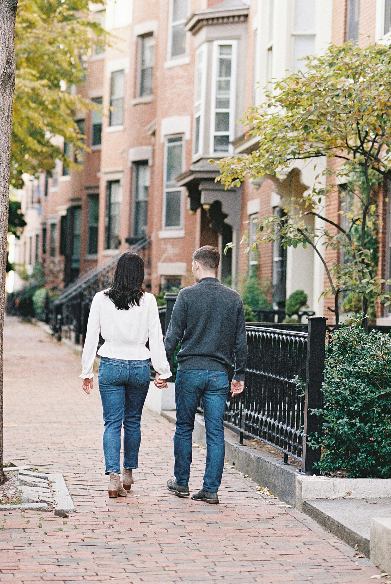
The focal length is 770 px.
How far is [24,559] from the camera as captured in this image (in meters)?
4.43

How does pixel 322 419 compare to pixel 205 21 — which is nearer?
pixel 322 419

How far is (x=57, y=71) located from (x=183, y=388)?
15035mm

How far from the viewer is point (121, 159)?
25453 millimetres

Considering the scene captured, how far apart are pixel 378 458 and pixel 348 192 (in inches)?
216

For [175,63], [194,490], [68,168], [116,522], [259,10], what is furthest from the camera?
[68,168]

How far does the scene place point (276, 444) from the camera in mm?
6422

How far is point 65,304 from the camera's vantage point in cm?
2314

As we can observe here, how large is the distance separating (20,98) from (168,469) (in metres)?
11.7

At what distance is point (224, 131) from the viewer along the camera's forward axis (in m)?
18.0

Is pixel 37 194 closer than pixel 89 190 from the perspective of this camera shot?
No

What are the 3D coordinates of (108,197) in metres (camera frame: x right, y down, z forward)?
(-2.94, -3.18, 25.98)

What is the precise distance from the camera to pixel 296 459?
6.01 meters

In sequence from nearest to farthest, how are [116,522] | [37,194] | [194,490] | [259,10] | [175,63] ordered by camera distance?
[116,522], [194,490], [259,10], [175,63], [37,194]

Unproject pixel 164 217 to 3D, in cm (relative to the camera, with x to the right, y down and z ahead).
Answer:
(-84, -200, 2075)

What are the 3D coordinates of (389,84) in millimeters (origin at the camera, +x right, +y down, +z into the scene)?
(1941, -2070, 7727)

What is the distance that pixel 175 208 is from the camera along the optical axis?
20.6 m

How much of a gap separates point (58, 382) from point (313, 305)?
485 centimetres

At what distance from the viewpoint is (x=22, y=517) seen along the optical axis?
525 cm

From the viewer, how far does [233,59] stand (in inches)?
702

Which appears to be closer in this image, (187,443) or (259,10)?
(187,443)

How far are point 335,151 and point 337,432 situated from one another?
6.24m

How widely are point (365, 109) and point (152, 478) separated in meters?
4.15
